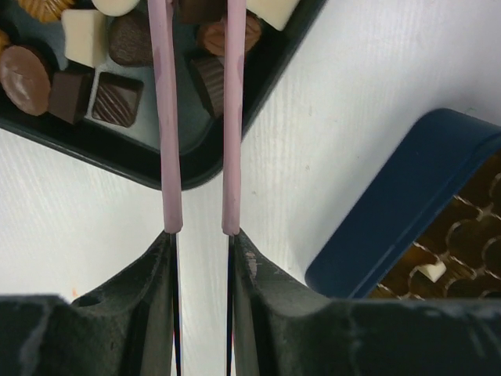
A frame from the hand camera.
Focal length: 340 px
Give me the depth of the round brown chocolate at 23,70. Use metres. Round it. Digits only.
0.18
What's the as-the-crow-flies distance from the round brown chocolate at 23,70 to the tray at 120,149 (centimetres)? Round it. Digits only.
7
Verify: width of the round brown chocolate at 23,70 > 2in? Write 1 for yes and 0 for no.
0
